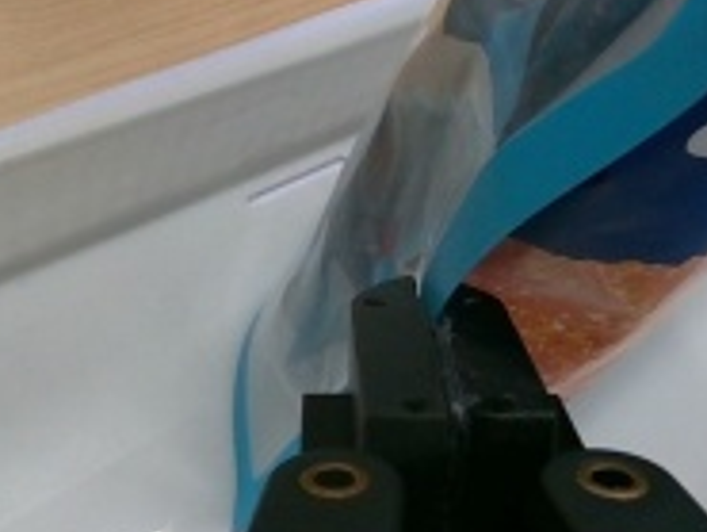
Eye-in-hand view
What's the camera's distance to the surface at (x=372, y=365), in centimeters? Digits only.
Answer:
9.1
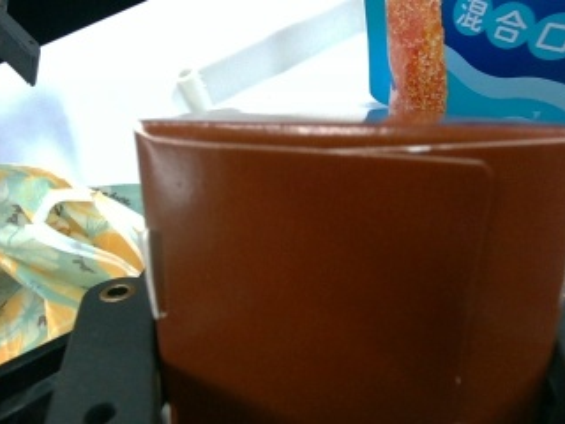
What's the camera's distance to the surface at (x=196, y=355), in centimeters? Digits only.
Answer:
6.6
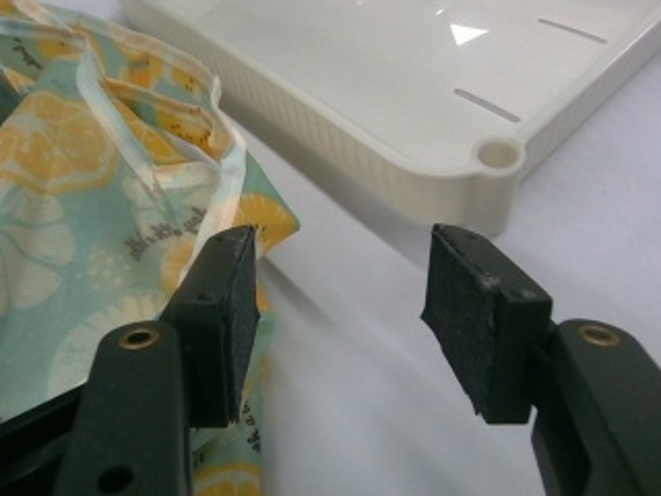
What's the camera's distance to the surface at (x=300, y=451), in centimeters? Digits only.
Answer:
14.3
